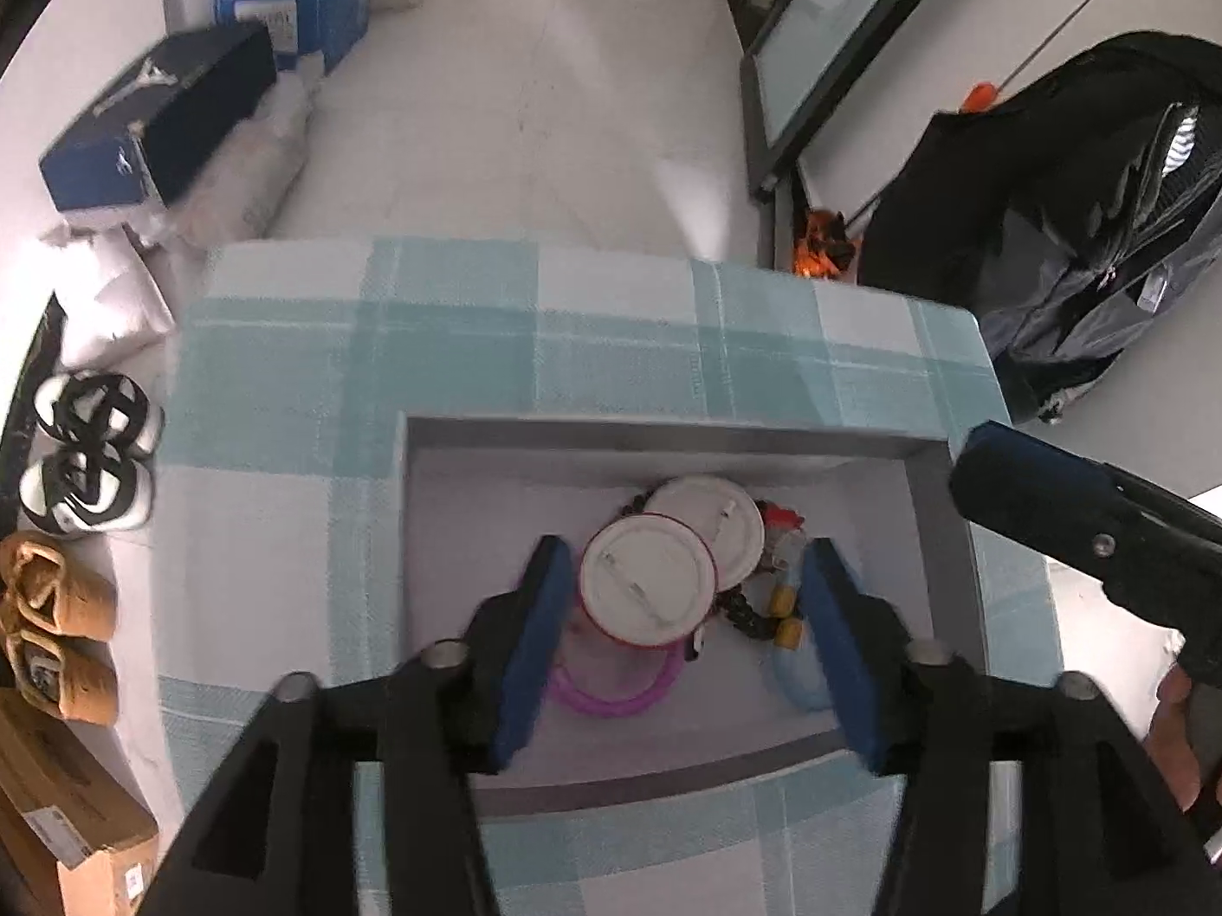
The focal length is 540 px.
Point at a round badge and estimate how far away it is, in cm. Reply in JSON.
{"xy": [648, 575], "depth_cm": 15.7}
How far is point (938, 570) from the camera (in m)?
0.179
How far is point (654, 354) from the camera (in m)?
0.220
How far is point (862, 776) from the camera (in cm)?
18.2
